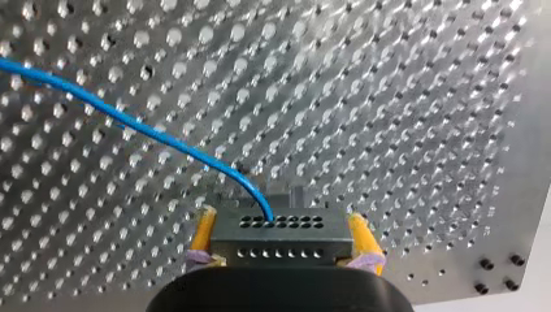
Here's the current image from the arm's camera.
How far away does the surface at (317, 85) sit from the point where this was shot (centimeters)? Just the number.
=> 27.1
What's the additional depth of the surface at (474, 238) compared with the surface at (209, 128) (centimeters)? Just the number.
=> 7.4
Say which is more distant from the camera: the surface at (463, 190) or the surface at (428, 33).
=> surface at (463, 190)
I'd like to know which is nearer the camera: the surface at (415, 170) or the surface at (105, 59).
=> surface at (105, 59)
